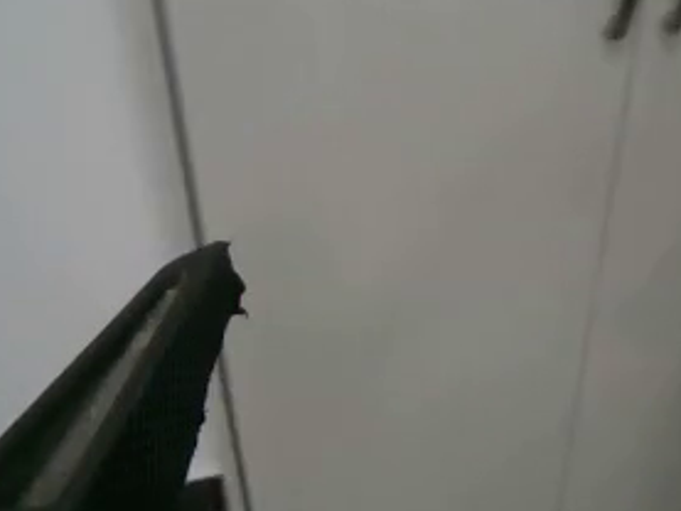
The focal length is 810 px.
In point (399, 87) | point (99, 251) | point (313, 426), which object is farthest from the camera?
point (99, 251)

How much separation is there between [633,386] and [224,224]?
0.946 feet

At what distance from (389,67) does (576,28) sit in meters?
0.09

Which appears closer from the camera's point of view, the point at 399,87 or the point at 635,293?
the point at 399,87

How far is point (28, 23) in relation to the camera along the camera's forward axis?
50.9 cm

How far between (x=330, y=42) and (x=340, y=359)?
156mm

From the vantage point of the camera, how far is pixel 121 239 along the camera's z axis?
0.58m

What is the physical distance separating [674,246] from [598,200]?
0.07 metres

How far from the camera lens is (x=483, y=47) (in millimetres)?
335

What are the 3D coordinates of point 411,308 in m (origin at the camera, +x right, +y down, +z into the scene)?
(0.036, 0.026, 0.395)

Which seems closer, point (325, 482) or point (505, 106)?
point (505, 106)

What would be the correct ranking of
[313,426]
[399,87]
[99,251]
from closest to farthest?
[399,87], [313,426], [99,251]

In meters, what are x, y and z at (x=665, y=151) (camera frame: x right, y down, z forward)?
(0.165, -0.054, 0.391)

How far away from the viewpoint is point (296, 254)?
35.8cm

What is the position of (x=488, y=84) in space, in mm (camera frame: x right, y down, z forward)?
(64, -74, 344)

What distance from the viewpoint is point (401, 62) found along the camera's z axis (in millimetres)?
328

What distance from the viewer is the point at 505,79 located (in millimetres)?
345

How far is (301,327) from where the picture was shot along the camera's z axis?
1.247 feet

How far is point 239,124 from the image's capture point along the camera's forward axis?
32.1 cm

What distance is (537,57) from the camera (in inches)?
13.56

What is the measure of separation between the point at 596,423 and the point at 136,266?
0.34 meters

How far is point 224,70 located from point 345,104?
0.05 meters

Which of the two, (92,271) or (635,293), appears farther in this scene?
(92,271)
